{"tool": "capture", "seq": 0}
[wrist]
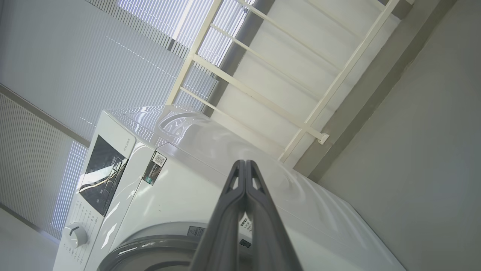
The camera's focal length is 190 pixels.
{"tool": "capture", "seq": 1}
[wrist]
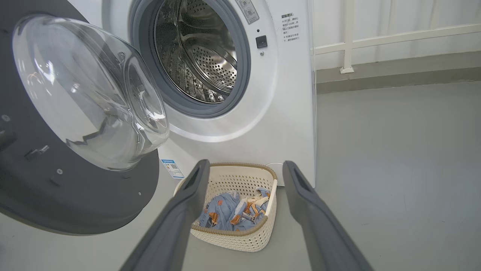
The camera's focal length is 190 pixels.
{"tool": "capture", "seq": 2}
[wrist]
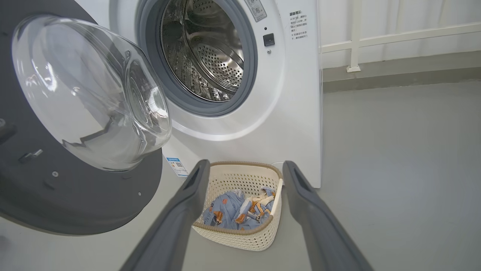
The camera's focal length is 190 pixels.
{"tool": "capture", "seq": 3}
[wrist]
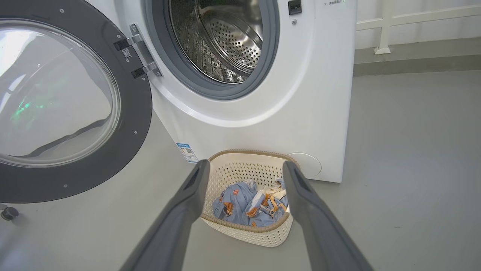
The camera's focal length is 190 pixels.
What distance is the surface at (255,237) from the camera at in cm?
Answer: It's roughly 38.8 cm from the lens.
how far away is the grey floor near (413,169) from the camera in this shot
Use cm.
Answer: That's 50.2 cm.
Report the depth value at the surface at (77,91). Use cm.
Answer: Around 40.5 cm.
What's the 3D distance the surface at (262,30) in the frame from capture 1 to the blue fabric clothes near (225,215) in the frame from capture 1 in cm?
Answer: Estimated: 47.4 cm.
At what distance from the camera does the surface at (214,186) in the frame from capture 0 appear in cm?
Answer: Roughly 31.1 cm from the viewpoint.
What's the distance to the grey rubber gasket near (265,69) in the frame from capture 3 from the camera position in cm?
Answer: Estimated at 40.2 cm.
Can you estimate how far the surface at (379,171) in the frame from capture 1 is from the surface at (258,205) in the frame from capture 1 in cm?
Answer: About 41.3 cm apart.
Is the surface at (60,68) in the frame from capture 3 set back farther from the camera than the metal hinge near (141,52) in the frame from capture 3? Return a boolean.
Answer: False
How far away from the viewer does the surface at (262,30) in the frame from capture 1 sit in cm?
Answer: Looks like 36.5 cm.
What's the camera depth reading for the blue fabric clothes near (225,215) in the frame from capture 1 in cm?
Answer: The depth is 52.8 cm.
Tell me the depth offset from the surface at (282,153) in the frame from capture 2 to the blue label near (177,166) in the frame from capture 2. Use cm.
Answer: My estimate is 23.3 cm.
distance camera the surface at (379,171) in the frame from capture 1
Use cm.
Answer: Depth: 58.5 cm.
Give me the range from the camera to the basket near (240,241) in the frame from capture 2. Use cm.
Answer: The camera is 42.7 cm from the basket near (240,241) in the frame from capture 2.
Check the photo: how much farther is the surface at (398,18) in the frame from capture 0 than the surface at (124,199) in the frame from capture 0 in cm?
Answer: 66.7 cm behind.
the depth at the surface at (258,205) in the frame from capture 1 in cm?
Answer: That's 50.3 cm.
